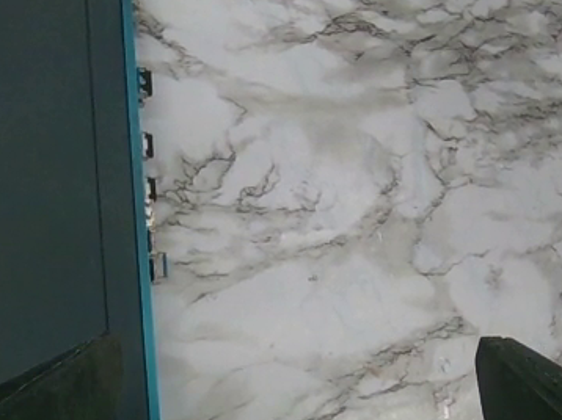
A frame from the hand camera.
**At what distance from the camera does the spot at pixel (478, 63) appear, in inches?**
~17 in

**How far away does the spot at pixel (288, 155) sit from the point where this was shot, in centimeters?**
~37 cm

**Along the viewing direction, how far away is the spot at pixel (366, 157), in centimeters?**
~39 cm

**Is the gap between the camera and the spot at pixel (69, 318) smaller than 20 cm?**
Nope

